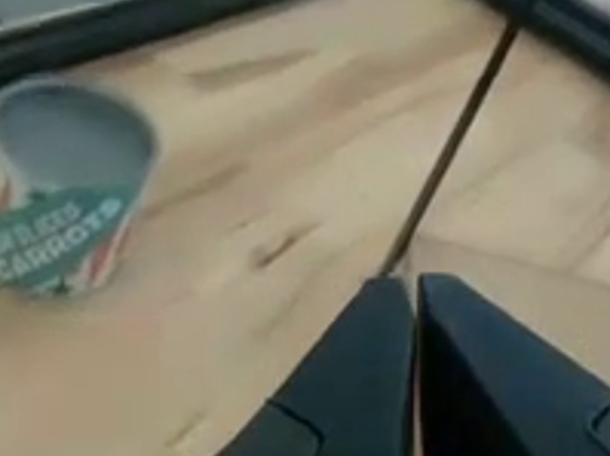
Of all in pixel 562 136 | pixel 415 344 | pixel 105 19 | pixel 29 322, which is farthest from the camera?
pixel 562 136

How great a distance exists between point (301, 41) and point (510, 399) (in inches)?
21.15

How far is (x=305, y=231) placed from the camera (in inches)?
18.34

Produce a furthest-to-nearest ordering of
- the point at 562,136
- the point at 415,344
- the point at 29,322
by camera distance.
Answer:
the point at 562,136 > the point at 29,322 > the point at 415,344

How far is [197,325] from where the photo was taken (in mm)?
399

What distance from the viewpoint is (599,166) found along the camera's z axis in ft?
2.001

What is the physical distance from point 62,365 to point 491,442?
1.008 feet

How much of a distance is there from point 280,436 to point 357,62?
544 mm

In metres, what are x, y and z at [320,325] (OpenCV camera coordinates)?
(0.007, 0.041, 0.423)

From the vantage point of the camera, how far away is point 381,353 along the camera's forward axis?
0.085 metres

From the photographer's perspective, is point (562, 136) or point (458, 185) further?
point (562, 136)

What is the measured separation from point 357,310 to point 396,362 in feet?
0.049

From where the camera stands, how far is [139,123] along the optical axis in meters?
0.389

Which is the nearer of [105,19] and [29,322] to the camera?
[29,322]

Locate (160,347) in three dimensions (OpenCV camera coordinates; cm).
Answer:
(-5.5, 4.5, 38.5)

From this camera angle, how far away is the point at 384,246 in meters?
0.479

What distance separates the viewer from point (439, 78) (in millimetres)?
624

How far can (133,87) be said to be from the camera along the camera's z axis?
502mm

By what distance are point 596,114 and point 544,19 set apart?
0.327 feet

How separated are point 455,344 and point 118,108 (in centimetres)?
32.2

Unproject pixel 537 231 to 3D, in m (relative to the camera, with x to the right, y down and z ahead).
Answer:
(0.125, 0.001, 0.534)

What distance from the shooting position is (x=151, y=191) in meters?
0.451
